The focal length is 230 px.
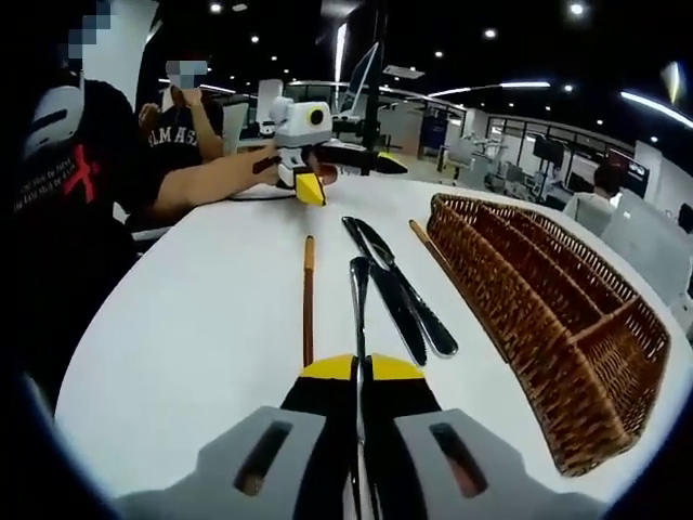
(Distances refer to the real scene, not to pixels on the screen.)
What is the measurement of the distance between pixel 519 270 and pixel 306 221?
28.3 centimetres

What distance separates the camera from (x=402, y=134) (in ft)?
15.885

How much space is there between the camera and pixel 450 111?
441.8 cm

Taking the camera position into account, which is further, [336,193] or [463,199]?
[336,193]

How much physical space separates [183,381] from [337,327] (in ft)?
0.386

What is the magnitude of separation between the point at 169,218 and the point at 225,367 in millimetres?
380

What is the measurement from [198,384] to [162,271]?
5.65 inches

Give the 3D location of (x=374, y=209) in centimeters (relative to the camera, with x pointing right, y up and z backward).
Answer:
(2.6, 7.2, -37.7)

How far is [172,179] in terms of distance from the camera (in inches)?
11.86

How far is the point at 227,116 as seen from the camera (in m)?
0.784

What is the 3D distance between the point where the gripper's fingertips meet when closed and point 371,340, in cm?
2.6

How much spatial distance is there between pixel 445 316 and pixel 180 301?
22.8 cm

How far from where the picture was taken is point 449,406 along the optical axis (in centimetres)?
10.9

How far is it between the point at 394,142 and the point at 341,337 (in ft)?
18.212

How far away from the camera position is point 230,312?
152 mm

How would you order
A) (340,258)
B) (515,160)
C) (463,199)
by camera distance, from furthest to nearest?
1. (515,160)
2. (463,199)
3. (340,258)

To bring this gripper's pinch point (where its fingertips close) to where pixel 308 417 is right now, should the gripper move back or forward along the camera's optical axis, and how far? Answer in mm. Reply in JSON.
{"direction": "back", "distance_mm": 72}

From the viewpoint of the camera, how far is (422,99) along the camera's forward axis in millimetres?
4372

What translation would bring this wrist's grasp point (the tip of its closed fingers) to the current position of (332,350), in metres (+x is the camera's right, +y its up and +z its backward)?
(-0.028, -0.010, -0.014)

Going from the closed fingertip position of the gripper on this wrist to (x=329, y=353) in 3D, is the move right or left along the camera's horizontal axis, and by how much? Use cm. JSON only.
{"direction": "left", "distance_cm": 3.0}

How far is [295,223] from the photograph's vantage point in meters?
0.299

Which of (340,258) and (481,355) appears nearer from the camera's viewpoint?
(481,355)

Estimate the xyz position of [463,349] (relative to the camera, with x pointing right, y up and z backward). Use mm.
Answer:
(81, -75, -151)

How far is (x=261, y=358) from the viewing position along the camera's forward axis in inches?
4.93

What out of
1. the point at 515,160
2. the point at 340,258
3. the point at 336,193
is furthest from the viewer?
the point at 515,160

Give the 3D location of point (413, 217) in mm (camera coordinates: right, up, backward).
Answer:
(89, 57, -361)

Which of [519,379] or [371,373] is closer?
[371,373]
